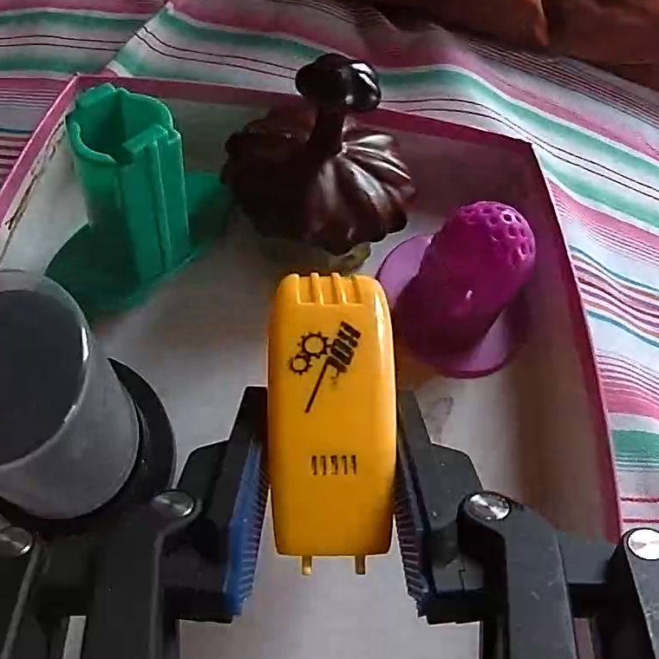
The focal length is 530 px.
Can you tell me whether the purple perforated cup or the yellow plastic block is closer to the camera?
It's the yellow plastic block.

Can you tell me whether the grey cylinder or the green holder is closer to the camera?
It's the grey cylinder.

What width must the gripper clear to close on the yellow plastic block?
Roughly 24 mm.

